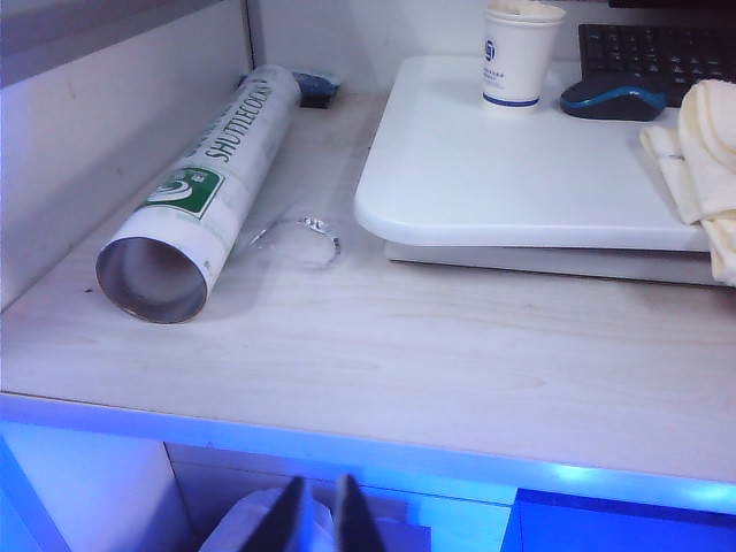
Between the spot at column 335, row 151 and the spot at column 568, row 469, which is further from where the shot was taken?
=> Seen from the camera, of the spot at column 568, row 469 and the spot at column 335, row 151 the further one is the spot at column 335, row 151.
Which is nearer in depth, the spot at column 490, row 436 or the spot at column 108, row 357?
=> Checking the spot at column 490, row 436 against the spot at column 108, row 357, the one with less depth is the spot at column 490, row 436.
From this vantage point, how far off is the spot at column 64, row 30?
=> Looking through the camera, the spot at column 64, row 30 is about 38.2 cm away.
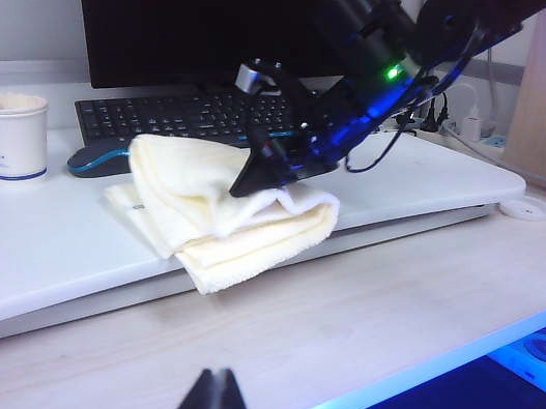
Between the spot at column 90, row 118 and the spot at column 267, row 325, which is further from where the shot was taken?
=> Seen from the camera, of the spot at column 267, row 325 and the spot at column 90, row 118 the further one is the spot at column 90, row 118.
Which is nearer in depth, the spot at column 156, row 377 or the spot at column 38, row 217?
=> Checking the spot at column 156, row 377 against the spot at column 38, row 217, the one with less depth is the spot at column 156, row 377.
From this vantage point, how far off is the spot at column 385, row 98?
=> Looking through the camera, the spot at column 385, row 98 is about 40.9 cm away.
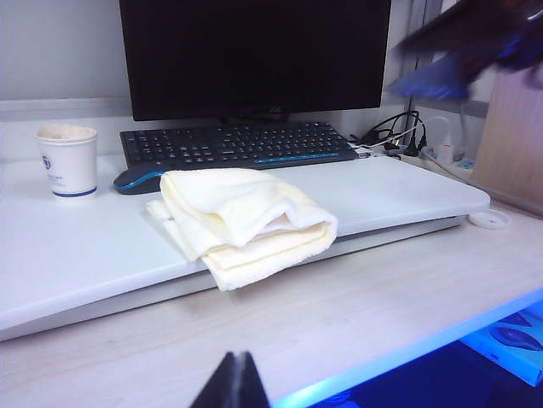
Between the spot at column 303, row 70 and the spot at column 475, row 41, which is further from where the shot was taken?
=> Seen from the camera, of the spot at column 475, row 41 and the spot at column 303, row 70 the further one is the spot at column 303, row 70.
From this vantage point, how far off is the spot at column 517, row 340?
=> Looking through the camera, the spot at column 517, row 340 is about 70.1 cm away.
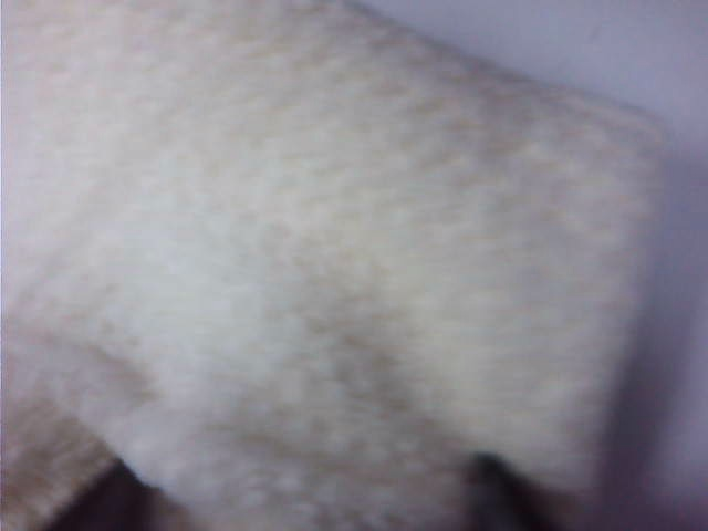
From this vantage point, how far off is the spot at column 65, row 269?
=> Looking through the camera, the spot at column 65, row 269 is about 14.3 cm away.
